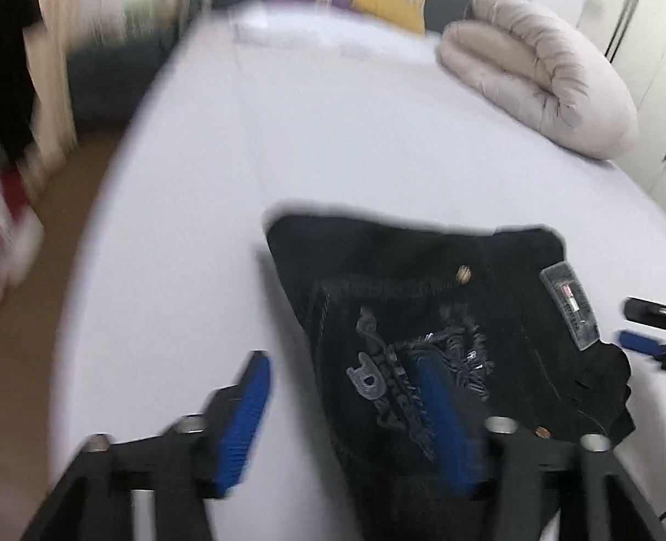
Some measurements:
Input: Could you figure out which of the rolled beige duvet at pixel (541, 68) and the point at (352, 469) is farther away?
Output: Between the rolled beige duvet at pixel (541, 68) and the point at (352, 469), the object deeper in the scene is the rolled beige duvet at pixel (541, 68).
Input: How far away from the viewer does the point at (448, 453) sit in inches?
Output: Measured from the camera, the point at (448, 453) is 2.9 inches away.
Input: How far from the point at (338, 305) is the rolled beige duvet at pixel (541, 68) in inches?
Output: A straight line from the rolled beige duvet at pixel (541, 68) to the point at (338, 305) would be 43.4 inches long.
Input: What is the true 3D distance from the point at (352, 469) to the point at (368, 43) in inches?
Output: Straight-line distance, the point at (352, 469) to the point at (368, 43): 51.2 inches.
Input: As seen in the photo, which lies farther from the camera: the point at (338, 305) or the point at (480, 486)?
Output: Of the point at (338, 305) and the point at (480, 486), the one with the larger depth is the point at (338, 305).
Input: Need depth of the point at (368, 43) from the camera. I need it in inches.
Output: The range from the camera to the point at (368, 43) is 41.0 inches.
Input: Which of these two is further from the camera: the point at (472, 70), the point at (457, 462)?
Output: Of the point at (472, 70) and the point at (457, 462), the one with the larger depth is the point at (472, 70).
